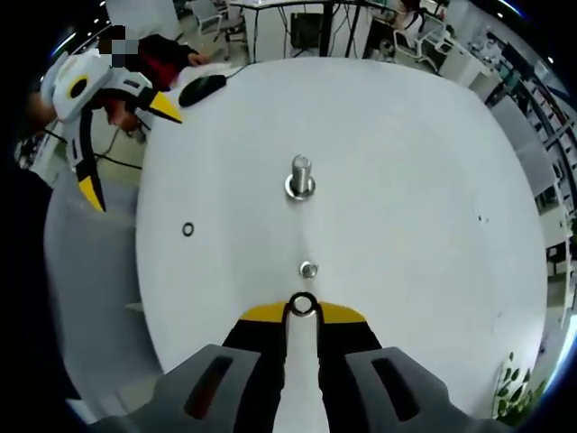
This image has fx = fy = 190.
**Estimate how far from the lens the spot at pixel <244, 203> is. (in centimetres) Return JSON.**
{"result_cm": 23.7}

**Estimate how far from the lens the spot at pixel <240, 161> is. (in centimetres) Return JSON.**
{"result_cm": 25.5}

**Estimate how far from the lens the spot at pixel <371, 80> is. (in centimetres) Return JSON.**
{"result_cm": 32.5}

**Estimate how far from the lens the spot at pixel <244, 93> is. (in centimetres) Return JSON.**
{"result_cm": 30.2}

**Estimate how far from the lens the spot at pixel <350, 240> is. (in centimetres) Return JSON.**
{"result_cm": 22.4}

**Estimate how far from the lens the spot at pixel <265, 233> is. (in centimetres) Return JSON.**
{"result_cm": 22.6}

